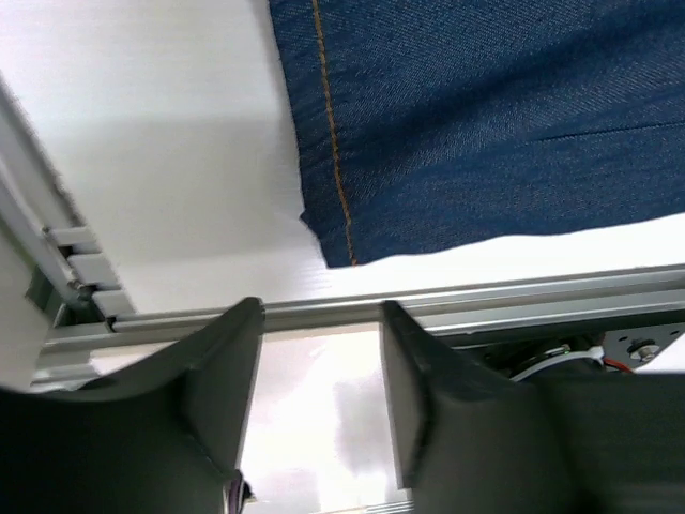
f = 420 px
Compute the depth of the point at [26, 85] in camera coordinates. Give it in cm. Roughly 12.6 cm.
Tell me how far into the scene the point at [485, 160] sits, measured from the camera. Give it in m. It's about 0.161 m away.
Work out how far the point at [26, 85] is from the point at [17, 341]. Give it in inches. Around 6.3 in.
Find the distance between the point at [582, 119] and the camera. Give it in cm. Estimated at 15.0 cm.
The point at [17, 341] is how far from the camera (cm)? Around 22.6 cm.
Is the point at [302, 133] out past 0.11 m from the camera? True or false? true
